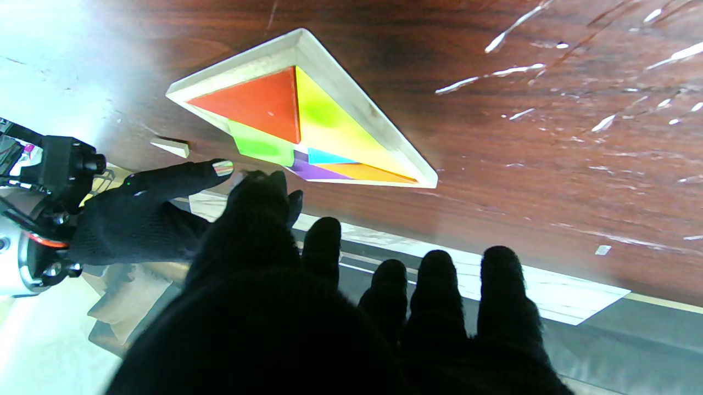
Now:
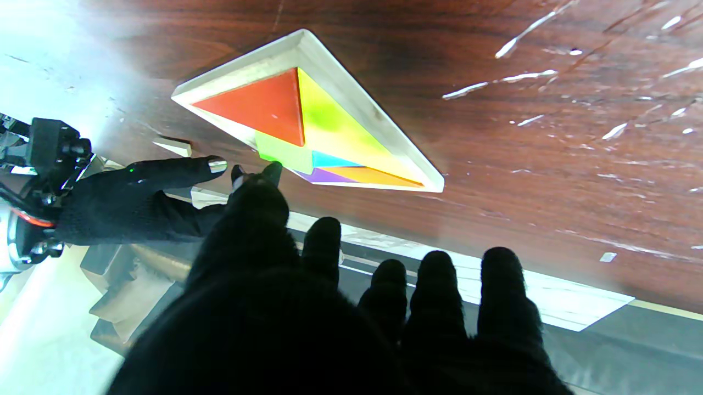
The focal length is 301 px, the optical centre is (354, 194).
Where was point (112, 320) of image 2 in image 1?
[110, 322]
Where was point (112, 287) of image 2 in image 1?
[110, 289]
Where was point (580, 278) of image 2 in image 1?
[576, 272]
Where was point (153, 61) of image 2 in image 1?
[150, 60]
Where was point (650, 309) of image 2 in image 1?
[645, 302]
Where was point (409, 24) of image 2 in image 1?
[401, 21]
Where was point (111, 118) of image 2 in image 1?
[108, 119]
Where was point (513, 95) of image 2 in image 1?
[504, 89]
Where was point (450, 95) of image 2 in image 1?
[442, 90]
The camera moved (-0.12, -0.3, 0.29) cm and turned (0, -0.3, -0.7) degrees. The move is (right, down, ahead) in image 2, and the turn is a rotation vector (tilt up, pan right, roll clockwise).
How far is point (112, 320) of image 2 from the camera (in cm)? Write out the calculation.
In image 1: (110, 322)
Lens distortion: small
With the camera's turn undone = (110, 322) rotated by (0, 0.3, 0.7) degrees = (111, 318)
Disparity in y = 318 - 320 = -2 px, too small to triangulate
Depth by eye ~ 64.4 cm
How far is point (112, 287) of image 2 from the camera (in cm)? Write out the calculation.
In image 1: (110, 289)
Lens distortion: small
With the camera's turn undone = (110, 289) rotated by (0, 0.3, 0.7) degrees = (111, 286)
Disparity in x = 111 - 112 = -1 px, too small to triangulate
Depth by eye ~ 67.9 cm
